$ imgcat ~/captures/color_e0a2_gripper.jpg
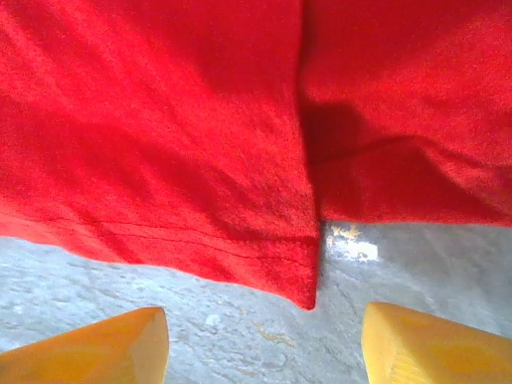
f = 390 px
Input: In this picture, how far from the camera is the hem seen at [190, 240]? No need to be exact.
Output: Around 0.13 metres.
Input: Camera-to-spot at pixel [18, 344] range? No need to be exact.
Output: Roughly 0.19 metres from the viewpoint.
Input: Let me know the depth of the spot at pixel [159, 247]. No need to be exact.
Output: About 0.13 metres from the camera.
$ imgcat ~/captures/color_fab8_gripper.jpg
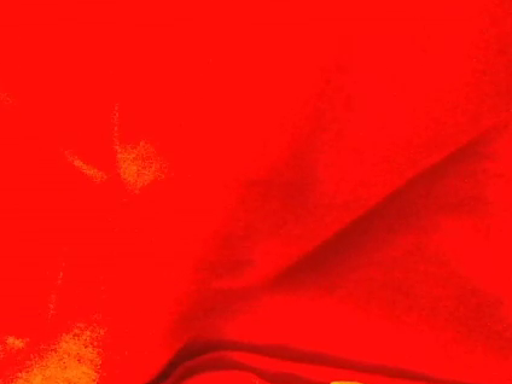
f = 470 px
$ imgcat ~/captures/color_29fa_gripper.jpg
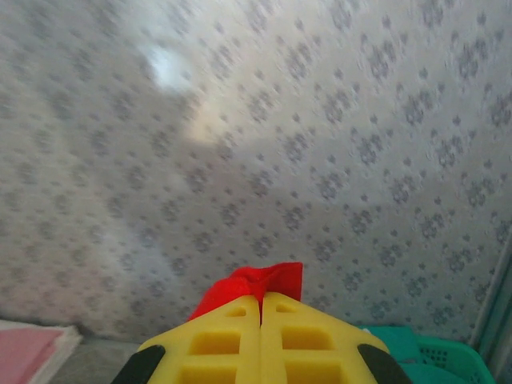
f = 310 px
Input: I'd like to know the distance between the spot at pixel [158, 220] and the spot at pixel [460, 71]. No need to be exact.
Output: It's about 0.55 metres.
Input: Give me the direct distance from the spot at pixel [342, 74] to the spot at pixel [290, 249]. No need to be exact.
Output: Somewhere around 0.31 metres.
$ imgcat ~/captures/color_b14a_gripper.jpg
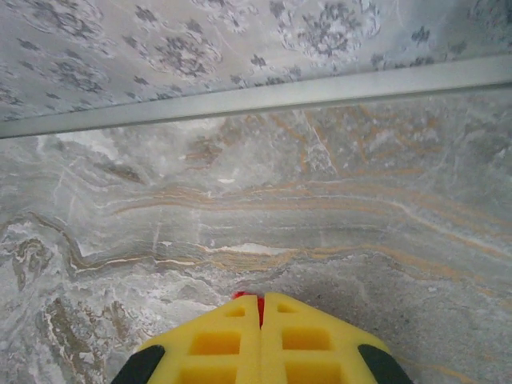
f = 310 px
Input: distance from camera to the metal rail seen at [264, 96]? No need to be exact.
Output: Estimated at 0.26 metres.
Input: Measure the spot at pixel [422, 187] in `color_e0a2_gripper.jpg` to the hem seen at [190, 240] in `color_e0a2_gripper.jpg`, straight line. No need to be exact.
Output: Approximately 0.07 metres.
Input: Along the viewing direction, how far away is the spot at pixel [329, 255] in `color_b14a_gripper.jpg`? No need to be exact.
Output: 0.21 metres, roughly.
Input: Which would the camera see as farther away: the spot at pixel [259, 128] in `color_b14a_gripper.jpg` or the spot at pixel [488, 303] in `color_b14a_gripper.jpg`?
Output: It would be the spot at pixel [259, 128] in `color_b14a_gripper.jpg`.
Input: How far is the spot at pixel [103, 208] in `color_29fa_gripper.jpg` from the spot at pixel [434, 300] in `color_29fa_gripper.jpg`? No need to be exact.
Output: Straight line: 0.66 metres.
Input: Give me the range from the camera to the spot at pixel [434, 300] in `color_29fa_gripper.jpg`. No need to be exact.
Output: I'd estimate 0.58 metres.
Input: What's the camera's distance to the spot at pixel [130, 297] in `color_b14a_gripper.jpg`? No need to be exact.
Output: It's about 0.25 metres away.
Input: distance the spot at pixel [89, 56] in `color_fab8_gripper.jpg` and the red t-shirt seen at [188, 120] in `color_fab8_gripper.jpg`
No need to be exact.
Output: It comes to 0.04 metres.
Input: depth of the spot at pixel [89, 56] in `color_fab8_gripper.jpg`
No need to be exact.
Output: It's about 0.15 metres away.
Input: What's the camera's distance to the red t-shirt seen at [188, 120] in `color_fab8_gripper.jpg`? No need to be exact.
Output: Approximately 0.14 metres.
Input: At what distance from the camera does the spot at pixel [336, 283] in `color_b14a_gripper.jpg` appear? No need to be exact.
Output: 0.20 metres.
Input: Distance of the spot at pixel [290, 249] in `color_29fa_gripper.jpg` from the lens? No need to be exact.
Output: About 0.58 metres from the camera.
